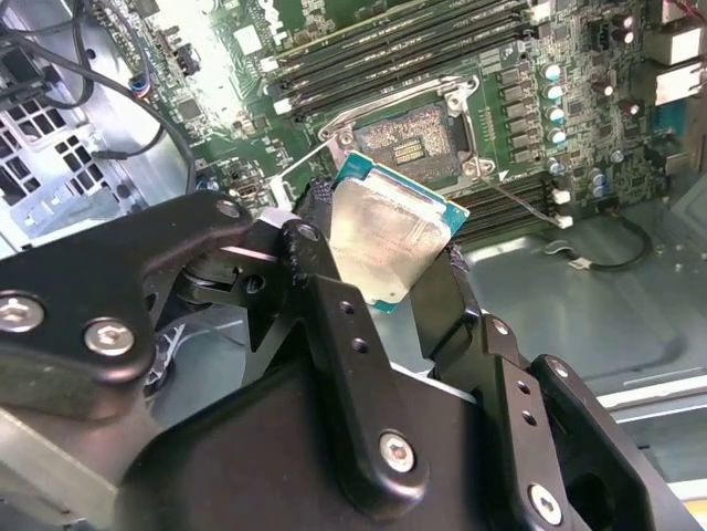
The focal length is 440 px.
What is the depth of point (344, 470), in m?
0.06
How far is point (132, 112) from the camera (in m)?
0.29
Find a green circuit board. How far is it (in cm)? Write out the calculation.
Position in the image: (516, 111)
Edges: (172, 120), (684, 120)
Size in the image = 684 − 172 = 512 px
Real size ≈ 31.4 cm
Distance from the camera = focal length × real size ÷ size in the image = 440 × 31.4 ÷ 512 = 27.0 cm
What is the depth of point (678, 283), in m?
0.24
